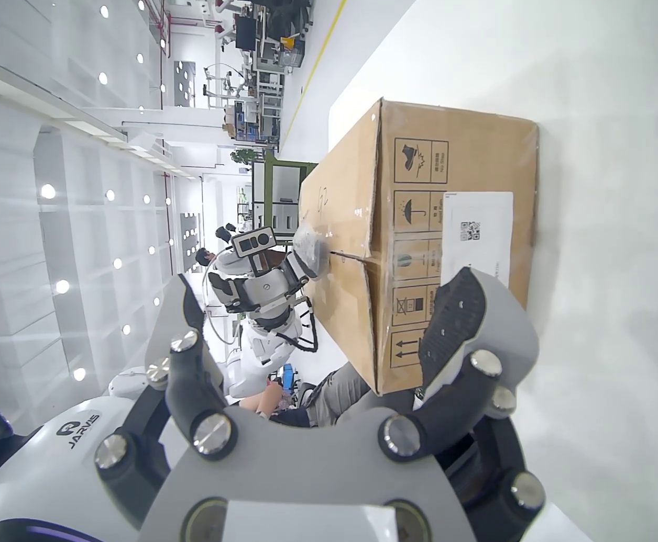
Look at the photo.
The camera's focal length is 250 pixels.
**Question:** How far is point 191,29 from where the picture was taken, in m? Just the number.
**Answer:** 5.18

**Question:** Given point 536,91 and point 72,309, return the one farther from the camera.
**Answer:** point 72,309

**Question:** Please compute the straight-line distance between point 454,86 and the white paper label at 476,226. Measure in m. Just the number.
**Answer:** 0.22

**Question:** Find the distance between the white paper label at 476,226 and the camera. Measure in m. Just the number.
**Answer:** 0.21

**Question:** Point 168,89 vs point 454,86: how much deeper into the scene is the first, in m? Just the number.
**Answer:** 5.28

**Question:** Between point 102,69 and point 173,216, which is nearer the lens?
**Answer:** point 102,69

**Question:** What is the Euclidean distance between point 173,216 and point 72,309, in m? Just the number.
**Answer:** 3.16

